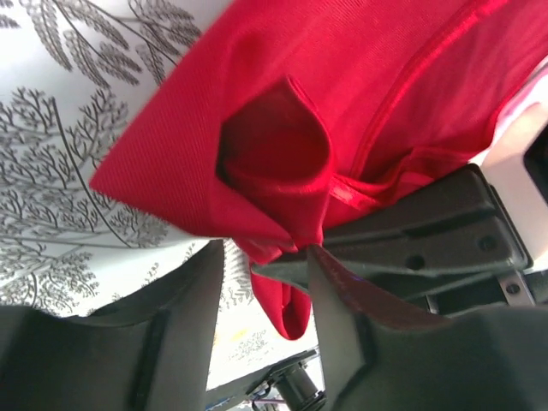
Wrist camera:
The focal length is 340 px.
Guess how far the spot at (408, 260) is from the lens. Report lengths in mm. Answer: about 167 millimetres
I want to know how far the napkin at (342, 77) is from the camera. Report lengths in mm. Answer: about 127 millimetres
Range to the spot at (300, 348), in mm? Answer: about 557 millimetres
